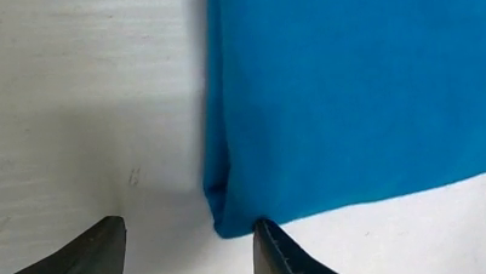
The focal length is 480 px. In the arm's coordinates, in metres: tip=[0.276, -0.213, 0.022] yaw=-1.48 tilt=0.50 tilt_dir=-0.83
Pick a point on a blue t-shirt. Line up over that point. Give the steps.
Blue t-shirt: at (395, 39)
Where the gripper would land: (174, 208)
Error right in the image ≈ 0.074 m
Error up in the image ≈ 0.050 m
Image right, in the arm's axes = (cos(yaw), sin(yaw)) = (cos(-1.48), sin(-1.48)) = (0.091, -0.996)
Image up, in the arm's axes = (-sin(yaw), cos(yaw)) = (0.996, 0.091)
Move = error right × image right + error up × image up = 0.074 × (0.091, -0.996) + 0.050 × (0.996, 0.091) = (0.057, -0.069) m
New position = tip + move = (0.276, -0.213) + (0.057, -0.069) = (0.333, -0.282) m
Distance to move = √(0.057² + (-0.069)²) = 0.089 m
Already lined up (within 0.02 m)? 0.089 ≥ 0.02, so no
